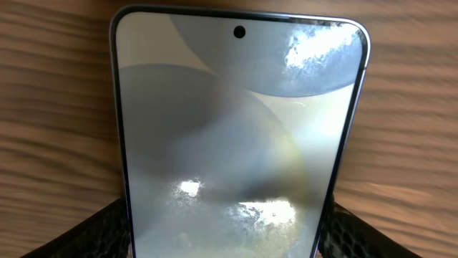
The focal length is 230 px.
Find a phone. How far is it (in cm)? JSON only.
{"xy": [239, 81], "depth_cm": 7.1}
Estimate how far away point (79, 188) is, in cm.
9.4
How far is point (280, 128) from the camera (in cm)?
7.6
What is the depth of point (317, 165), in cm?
8.1
